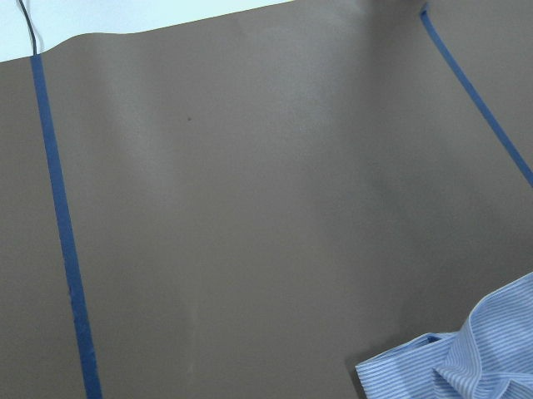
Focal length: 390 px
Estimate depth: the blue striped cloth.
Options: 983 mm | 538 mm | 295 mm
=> 295 mm
